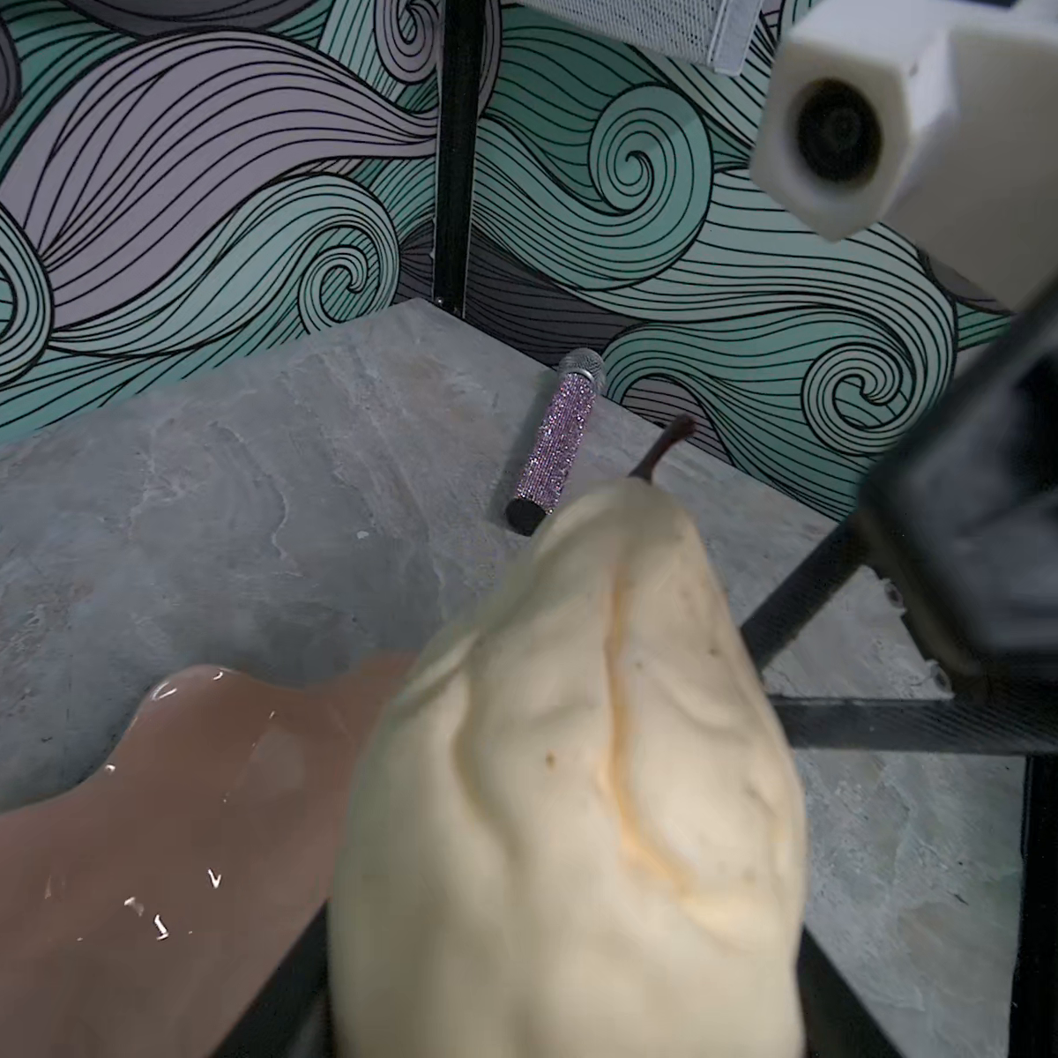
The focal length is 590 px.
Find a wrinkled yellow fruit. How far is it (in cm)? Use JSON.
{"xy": [568, 901], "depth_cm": 5.6}
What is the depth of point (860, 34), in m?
0.105
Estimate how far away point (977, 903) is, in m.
0.326
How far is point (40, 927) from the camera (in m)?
0.221
